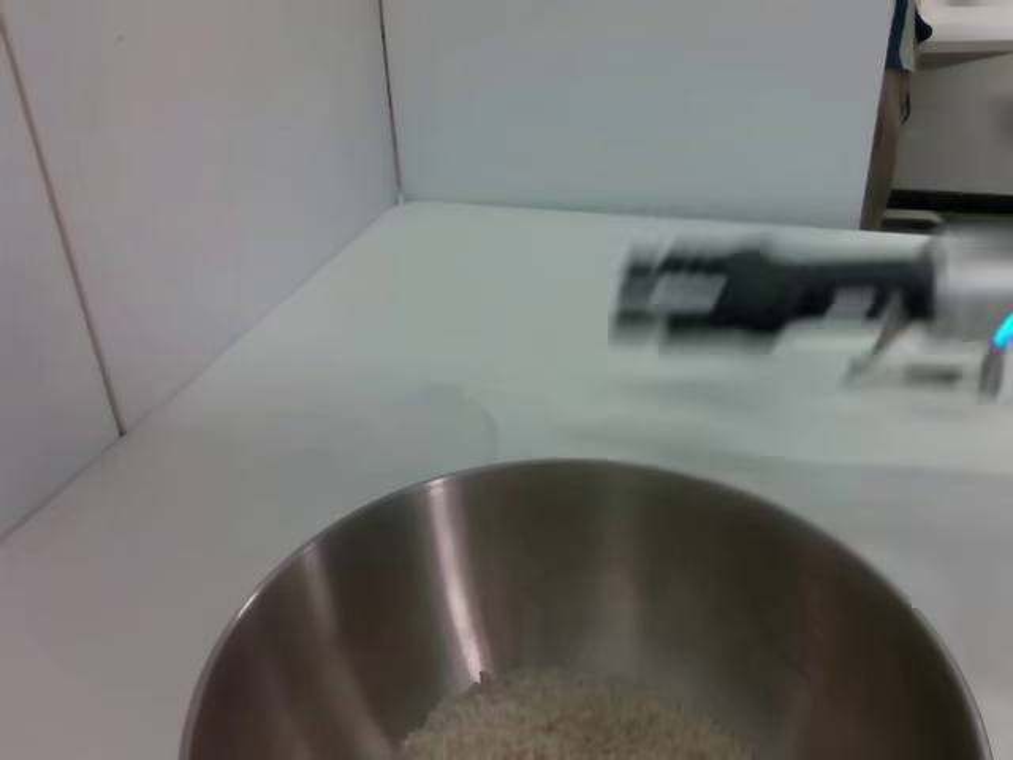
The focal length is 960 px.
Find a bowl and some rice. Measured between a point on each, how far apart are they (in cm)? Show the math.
Bowl: pixel (632, 586), depth ≈ 37.9 cm
Rice: pixel (570, 725), depth ≈ 36.9 cm
Difference across the image ≈ 5.6 cm
Depth difference = 37.9 − 36.9 = 1.0 cm
Straight-line distance = √(difference across the image² + depth difference²) = √(5.6² + 1.0²) = 5.7 cm
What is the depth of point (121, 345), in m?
0.557
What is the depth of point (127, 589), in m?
0.457
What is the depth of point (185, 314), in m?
0.607
